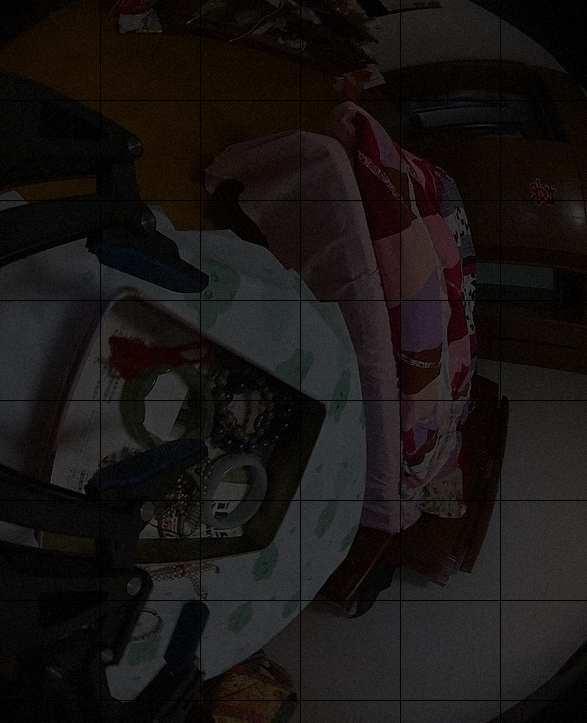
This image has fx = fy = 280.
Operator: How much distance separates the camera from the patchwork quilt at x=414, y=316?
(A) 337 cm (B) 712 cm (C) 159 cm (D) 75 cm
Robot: D
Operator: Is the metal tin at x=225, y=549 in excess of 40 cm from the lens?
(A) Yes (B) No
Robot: B
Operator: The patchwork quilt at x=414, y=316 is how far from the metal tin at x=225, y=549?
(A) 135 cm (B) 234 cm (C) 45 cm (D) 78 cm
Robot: D
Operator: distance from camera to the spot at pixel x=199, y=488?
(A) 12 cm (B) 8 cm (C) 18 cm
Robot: C
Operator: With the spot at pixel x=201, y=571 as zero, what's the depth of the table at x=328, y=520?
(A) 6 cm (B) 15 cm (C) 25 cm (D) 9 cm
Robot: B
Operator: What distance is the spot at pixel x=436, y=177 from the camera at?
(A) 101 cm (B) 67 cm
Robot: A
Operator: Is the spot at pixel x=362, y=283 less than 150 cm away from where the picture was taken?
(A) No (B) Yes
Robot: B
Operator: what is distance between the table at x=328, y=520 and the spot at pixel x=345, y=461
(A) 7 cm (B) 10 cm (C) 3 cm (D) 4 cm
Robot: B
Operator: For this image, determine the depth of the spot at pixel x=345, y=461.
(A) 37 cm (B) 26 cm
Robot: A
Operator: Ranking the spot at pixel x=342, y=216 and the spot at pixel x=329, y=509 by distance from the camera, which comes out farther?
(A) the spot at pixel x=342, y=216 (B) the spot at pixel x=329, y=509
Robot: A
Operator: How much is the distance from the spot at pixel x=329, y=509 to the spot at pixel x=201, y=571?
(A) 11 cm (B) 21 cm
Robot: B
